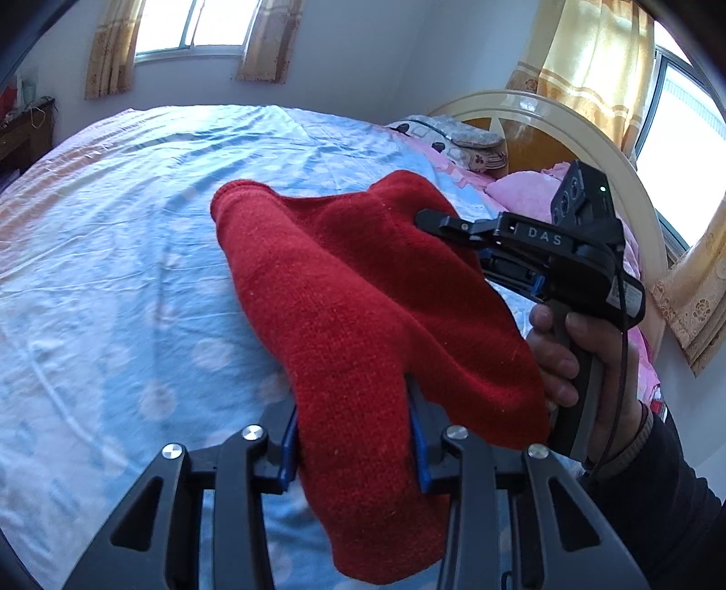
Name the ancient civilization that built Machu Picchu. The Inca
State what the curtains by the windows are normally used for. Curtains are normally used to block light and give privacy.
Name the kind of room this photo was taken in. It was taken in a bedroom.
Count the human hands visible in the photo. There is one human hand visible.
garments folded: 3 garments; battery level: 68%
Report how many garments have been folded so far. 3 garments have been folded so far.
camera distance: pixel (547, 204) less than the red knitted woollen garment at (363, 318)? No.
